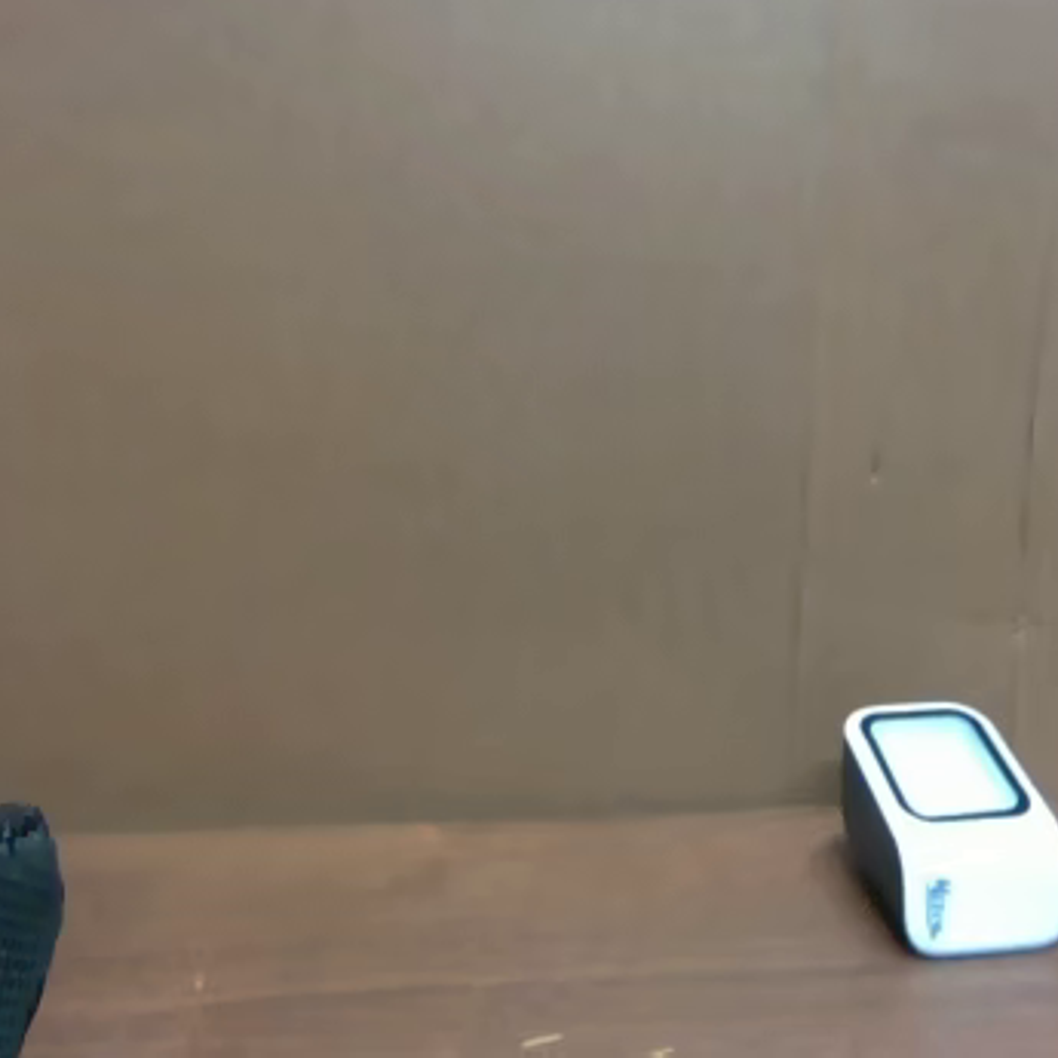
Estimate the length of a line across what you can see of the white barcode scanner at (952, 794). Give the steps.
Real size ~ 14.0 cm
Endpoints: (946, 704), (965, 955)
Apparent size = sqrt((965 - 946)**2 + (955 - 704)**2) = 252 px
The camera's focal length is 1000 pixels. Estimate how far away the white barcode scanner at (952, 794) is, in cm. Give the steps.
Distance = focal length * real size / apparent size = 1000 * 14.0 / 252 = 55.6 cm
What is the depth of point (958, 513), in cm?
64.2
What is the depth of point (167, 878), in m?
0.590
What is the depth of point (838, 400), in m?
0.625
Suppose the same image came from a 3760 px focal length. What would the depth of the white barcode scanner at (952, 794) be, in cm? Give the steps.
Distance = focal length * real size / apparent size = 3760 * 14.0 / 252 = 208.9 cm
